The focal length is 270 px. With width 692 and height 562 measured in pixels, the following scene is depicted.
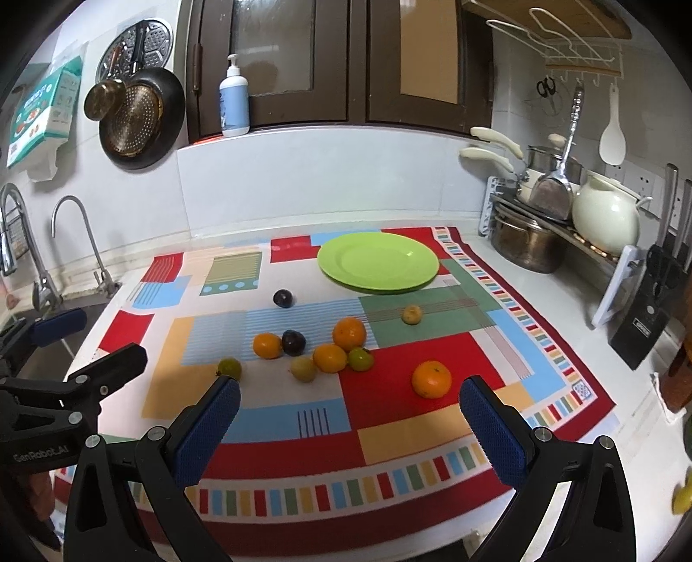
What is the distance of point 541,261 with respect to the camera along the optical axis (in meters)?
0.474

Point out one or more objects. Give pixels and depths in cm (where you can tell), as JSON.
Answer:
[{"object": "white kettle", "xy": [606, 216]}, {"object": "knife block", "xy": [649, 311]}, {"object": "empty green plate", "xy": [377, 262], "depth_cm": 48.9}, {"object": "pot rack", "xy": [566, 232], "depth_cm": 37.1}, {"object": "back wall", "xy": [209, 177], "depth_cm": 45.2}]

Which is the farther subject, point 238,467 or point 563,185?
point 563,185

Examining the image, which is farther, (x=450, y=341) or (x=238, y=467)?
(x=450, y=341)

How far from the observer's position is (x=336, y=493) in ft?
0.584

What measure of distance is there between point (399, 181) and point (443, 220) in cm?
14.8

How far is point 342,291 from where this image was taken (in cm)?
42.0

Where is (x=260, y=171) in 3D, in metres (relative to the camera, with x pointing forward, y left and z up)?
(0.475, 0.182, 0.254)

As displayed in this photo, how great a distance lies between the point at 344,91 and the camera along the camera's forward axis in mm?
459

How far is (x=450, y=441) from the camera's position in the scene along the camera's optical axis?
0.707 ft

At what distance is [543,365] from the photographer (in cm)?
28.3

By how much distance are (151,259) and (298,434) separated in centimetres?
54.5

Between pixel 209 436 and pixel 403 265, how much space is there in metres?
0.441

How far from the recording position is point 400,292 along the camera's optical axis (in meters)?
0.418

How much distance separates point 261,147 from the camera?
0.445m

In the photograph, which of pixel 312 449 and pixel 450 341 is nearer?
pixel 312 449

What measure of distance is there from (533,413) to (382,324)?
228 millimetres

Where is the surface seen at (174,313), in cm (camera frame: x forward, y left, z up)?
(36.5, 28.4, -2.6)
